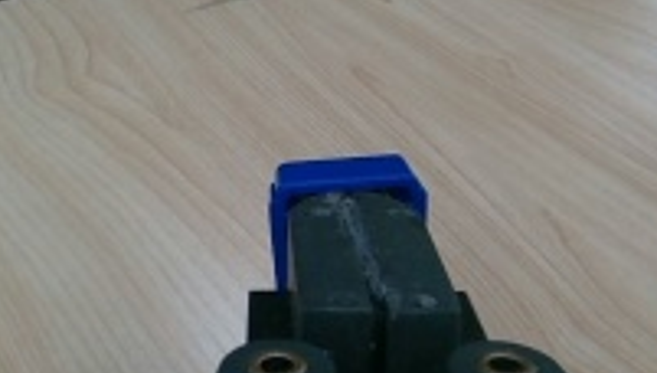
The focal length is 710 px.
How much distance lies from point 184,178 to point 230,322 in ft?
0.24

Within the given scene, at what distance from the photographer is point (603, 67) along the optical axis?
1.137 feet

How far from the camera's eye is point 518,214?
27.9 cm

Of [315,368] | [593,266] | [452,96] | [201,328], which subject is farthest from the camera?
[452,96]

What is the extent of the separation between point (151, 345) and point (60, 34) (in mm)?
199

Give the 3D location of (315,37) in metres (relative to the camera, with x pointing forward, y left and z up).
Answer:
(0.362, 0.007, 0.075)

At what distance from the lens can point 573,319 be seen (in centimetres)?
24.5

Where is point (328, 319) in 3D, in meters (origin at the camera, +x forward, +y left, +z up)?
(0.080, 0.000, -0.015)

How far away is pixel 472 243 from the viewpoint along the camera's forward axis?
268 millimetres

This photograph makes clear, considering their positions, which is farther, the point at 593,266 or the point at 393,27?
the point at 393,27

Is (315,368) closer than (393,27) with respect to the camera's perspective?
Yes

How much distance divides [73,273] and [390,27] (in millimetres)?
203

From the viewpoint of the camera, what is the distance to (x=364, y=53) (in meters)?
0.35

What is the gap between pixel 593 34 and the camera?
36.7 cm

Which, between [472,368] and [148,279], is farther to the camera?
[148,279]

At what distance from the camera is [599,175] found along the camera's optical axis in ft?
0.97

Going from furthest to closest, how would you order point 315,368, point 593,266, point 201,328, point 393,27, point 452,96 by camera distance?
point 393,27, point 452,96, point 593,266, point 201,328, point 315,368

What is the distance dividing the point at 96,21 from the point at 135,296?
185 mm

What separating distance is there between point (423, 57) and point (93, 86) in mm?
159

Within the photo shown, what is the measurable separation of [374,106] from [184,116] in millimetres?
85

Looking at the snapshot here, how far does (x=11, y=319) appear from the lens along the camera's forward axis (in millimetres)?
240

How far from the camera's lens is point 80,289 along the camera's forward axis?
0.25 m

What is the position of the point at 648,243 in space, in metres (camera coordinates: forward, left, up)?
(0.270, -0.119, -0.022)
